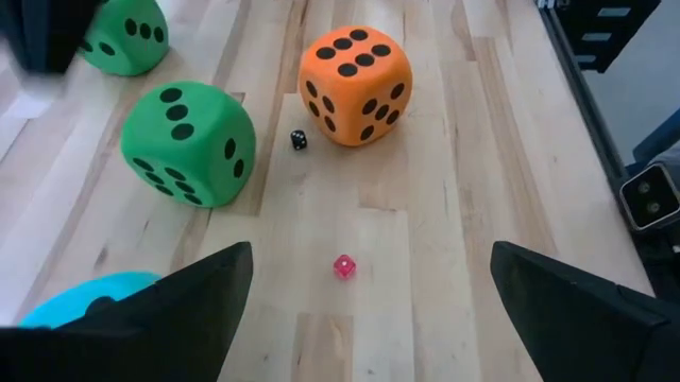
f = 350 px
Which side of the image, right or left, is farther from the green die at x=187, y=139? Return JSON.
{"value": "right"}
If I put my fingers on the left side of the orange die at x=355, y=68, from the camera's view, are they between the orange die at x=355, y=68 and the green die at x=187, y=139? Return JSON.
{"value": "yes"}
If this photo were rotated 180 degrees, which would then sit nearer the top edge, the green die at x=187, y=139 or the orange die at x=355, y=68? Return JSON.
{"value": "the green die"}
